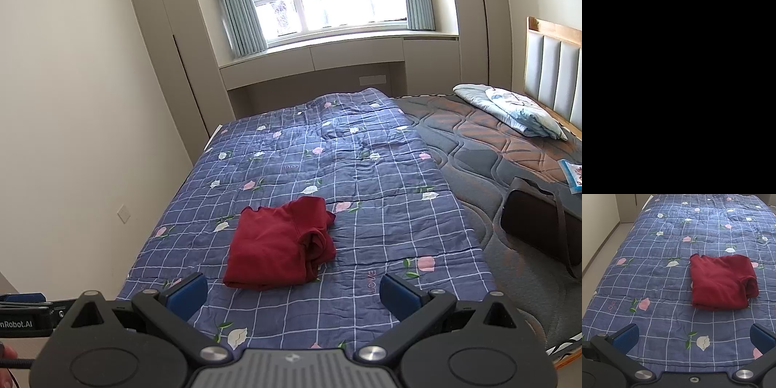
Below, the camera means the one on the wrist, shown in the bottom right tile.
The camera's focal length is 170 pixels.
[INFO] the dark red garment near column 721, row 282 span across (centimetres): 23.1
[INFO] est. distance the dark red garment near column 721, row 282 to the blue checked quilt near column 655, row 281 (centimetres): 25.0
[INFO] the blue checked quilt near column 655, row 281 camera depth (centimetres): 65.7
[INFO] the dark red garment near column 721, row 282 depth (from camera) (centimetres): 60.1
